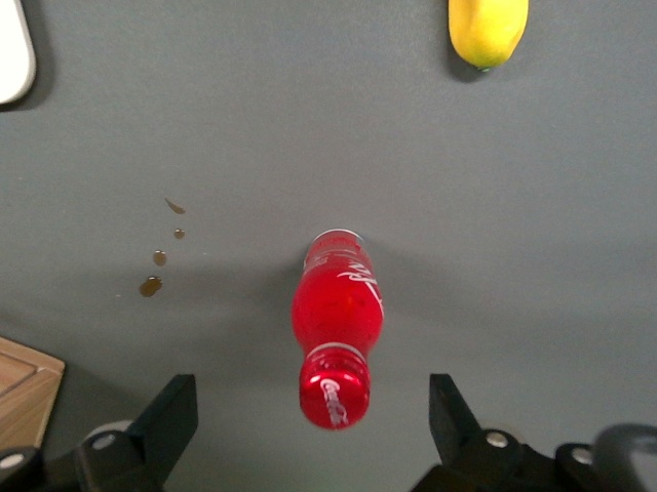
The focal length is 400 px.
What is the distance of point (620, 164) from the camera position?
305 mm

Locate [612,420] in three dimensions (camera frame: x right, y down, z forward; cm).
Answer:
(25.6, 16.1, 36.0)

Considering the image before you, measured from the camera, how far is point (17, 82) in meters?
0.288

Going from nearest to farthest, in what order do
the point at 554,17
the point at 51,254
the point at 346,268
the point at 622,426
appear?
1. the point at 346,268
2. the point at 554,17
3. the point at 51,254
4. the point at 622,426

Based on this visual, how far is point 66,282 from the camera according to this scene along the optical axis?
0.332m

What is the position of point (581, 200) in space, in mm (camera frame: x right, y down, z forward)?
(197, -37, 312)

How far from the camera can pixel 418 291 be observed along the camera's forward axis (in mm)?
331

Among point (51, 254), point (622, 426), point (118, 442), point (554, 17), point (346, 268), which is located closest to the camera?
point (118, 442)

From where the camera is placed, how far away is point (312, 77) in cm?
29.1

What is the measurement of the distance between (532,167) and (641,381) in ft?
0.733

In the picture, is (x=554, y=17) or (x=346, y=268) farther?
(x=554, y=17)

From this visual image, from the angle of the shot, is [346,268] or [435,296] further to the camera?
[435,296]

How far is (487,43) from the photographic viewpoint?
0.251 metres

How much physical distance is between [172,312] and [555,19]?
1.225ft

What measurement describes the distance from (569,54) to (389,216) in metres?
0.175

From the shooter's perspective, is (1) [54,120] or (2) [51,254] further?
(2) [51,254]

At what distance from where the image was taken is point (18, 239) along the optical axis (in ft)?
1.062

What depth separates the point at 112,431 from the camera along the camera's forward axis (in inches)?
4.05

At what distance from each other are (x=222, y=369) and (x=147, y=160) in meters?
0.188

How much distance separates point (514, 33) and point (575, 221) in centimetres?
15.6

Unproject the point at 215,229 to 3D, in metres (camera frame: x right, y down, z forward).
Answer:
(-0.096, -0.014, 0.320)

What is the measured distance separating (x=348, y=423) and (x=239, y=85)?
248mm

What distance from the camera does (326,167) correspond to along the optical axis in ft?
1.007
